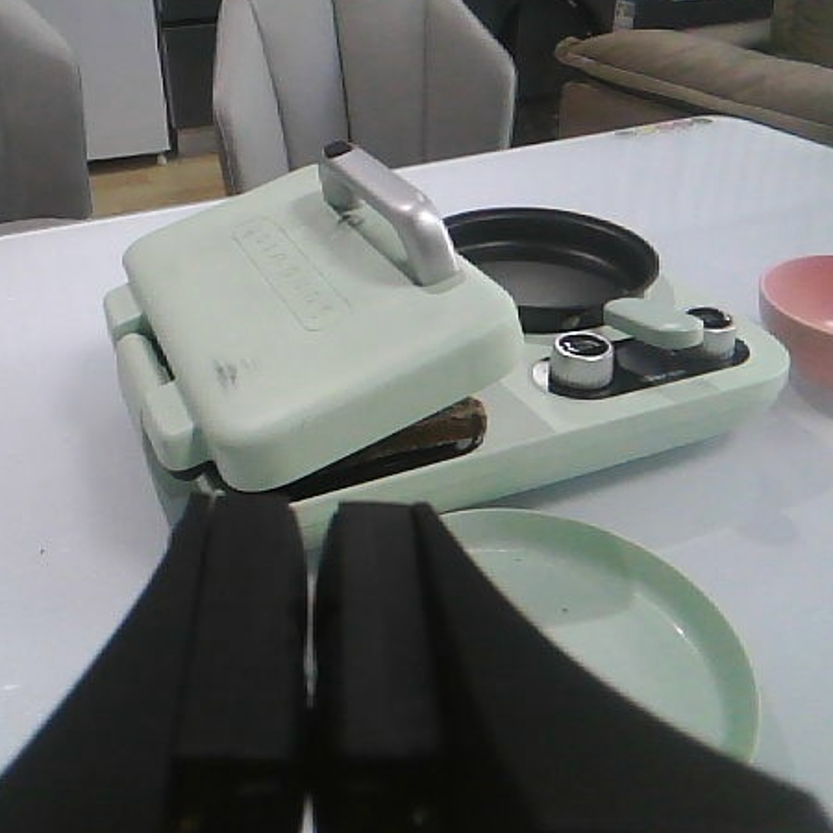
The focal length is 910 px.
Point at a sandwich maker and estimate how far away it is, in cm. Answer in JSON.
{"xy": [321, 352], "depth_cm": 43.7}
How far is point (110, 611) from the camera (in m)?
0.45
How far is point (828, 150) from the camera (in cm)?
100.9
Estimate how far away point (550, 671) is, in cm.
7.8
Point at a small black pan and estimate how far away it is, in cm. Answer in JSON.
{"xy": [563, 263], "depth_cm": 65.0}
